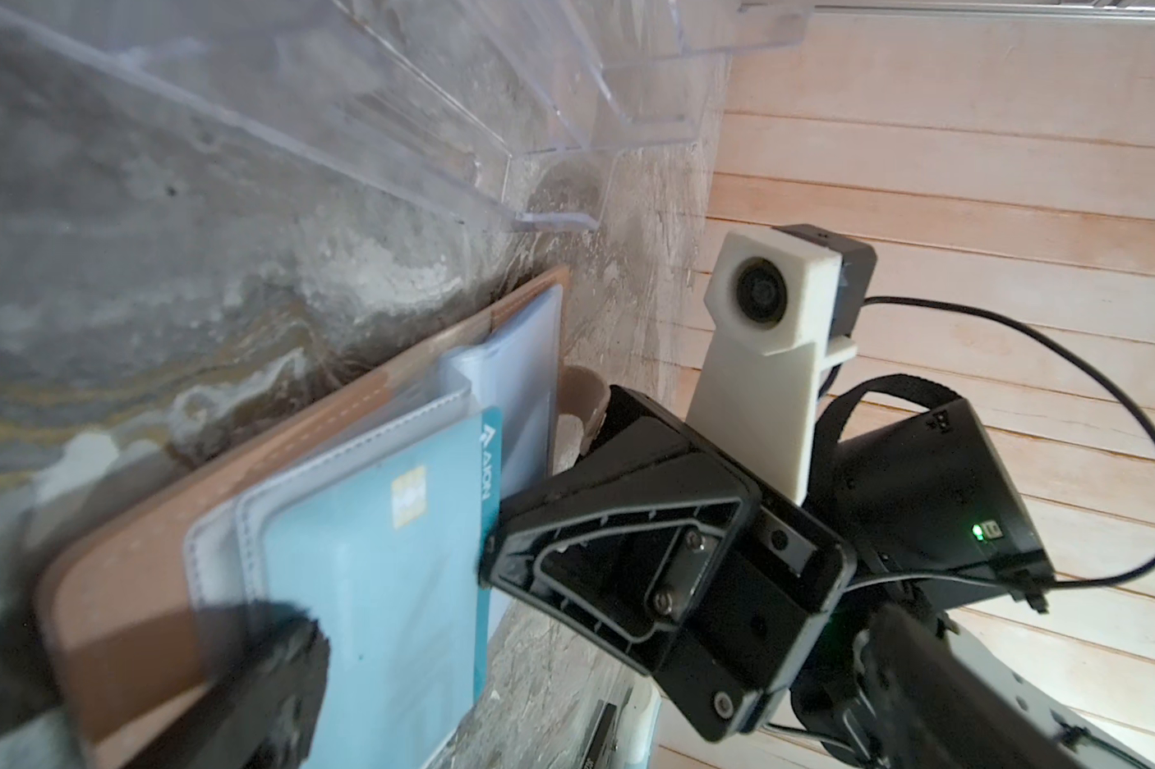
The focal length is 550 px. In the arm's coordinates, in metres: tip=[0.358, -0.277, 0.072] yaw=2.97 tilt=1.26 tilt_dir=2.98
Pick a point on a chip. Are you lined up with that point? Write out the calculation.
Chip: pixel (409, 497)
Spot straight below the gripper: (380, 568)
Gap right in the image ~ 0.011 m
Gap up in the image ~ 0.007 m
Image right, in the arm's axes = (cos(yaw), sin(yaw)) = (cos(2.97), sin(2.97)) = (-0.985, 0.171)
Image up, in the arm's axes = (-sin(yaw), cos(yaw)) = (-0.171, -0.985)
Move = gap right * image right + gap up * image up = 0.011 * (-0.985, 0.171) + 0.007 * (-0.171, -0.985) = (-0.012, -0.005) m
New position = tip + move = (0.358, -0.277) + (-0.012, -0.005) = (0.346, -0.282) m
Distance to move = sqrt((-0.012)**2 + (-0.005)**2) = 0.013 m
Lined up (within 0.02 m)? 0.013 < 0.02, so yes
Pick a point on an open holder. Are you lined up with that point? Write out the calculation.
Open holder: pixel (126, 586)
Spot straight below the gripper: (380, 568)
Gap right in the image ~ -0.033 m
Gap up in the image ~ 0.030 m, ignoring height (the point only appears below the landing spot because of the viewpoint)
Image right, in the arm's axes = (cos(yaw), sin(yaw)) = (cos(2.97), sin(2.97)) = (-0.985, 0.171)
Image up, in the arm's axes = (-sin(yaw), cos(yaw)) = (-0.171, -0.985)
Move = gap right * image right + gap up * image up = -0.033 * (-0.985, 0.171) + 0.030 * (-0.171, -0.985) = (0.027, -0.035) m
New position = tip + move = (0.358, -0.277) + (0.027, -0.035) = (0.385, -0.312) m
Distance to move = sqrt(0.027**2 + (-0.035)**2) = 0.044 m
Lined up (within 0.02 m)? 0.044 >= 0.02, so no
